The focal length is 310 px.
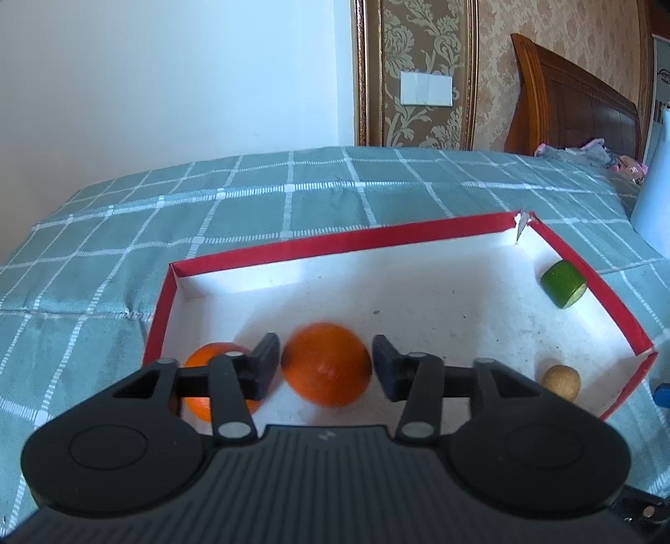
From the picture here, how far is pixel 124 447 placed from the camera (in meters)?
0.046

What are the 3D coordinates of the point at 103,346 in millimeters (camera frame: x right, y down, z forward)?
(-168, 62, 185)

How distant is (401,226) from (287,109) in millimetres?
608

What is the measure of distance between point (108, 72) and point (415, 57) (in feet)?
2.477

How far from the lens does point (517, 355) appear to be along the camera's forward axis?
6.77 inches

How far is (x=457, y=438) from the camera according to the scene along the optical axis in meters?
0.054

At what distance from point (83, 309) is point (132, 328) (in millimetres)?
73

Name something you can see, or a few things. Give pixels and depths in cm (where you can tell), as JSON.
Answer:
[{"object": "small brown fruit", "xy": [561, 381], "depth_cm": 12.9}, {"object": "red-walled tray", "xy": [369, 238], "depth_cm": 23.6}, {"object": "blurred orange", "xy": [325, 363], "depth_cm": 12.4}, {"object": "cut green fruit", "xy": [563, 283], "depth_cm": 18.8}, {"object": "wooden headboard", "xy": [574, 100]}]

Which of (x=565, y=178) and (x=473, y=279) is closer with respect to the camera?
(x=473, y=279)

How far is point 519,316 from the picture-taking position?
0.648ft

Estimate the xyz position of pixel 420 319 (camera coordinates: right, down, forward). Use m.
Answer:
(0.063, 0.037, 0.202)

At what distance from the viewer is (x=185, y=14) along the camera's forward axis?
482 mm

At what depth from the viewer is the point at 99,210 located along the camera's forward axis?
377mm

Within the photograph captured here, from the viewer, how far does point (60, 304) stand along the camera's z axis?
0.219m

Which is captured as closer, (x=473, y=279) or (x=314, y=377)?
(x=314, y=377)

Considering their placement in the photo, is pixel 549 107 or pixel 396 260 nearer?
pixel 396 260

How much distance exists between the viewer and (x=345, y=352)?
0.127m

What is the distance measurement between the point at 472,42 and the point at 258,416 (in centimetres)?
99.6
